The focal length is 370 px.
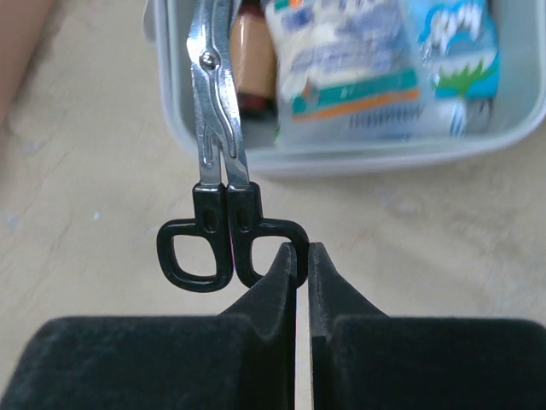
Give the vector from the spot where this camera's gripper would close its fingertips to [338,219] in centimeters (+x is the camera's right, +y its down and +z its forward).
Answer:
(4.0, -0.6, 14.4)

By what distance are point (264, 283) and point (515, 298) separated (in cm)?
25.7

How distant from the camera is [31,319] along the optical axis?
351 mm

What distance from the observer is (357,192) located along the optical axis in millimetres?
289

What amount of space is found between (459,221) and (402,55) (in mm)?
132

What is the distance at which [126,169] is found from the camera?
0.33 meters

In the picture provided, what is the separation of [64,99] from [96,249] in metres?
0.13

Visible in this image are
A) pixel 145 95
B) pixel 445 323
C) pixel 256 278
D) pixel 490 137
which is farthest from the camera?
pixel 145 95

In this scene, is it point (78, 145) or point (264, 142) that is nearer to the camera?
point (264, 142)

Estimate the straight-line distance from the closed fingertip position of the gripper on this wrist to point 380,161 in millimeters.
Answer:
85

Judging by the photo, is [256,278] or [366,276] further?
[366,276]

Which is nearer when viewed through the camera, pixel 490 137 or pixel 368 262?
pixel 490 137

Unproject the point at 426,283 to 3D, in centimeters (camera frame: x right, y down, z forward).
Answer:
(12.1, 6.1, 27.9)

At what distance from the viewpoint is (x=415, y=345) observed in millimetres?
31

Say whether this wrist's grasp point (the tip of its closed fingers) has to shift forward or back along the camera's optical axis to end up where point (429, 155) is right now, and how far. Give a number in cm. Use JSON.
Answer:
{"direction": "forward", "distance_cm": 5.2}

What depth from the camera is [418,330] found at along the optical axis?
0.105ft

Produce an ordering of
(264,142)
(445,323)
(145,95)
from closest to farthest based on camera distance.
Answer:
(445,323), (264,142), (145,95)

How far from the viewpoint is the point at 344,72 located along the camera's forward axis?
0.759ft

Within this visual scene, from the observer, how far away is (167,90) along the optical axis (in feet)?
0.76

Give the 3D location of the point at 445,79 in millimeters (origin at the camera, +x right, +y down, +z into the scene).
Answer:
(118, -86, 242)

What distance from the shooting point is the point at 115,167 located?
330 millimetres

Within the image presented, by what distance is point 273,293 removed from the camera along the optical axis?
0.300 ft

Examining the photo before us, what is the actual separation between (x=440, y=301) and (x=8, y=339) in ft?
1.25

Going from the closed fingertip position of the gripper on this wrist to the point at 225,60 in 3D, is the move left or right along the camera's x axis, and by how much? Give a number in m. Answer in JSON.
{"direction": "left", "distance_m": 0.028}

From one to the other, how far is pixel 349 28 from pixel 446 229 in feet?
0.53

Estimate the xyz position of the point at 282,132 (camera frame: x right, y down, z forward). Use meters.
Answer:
(0.007, -0.047, 0.243)

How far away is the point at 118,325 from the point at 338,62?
228 millimetres
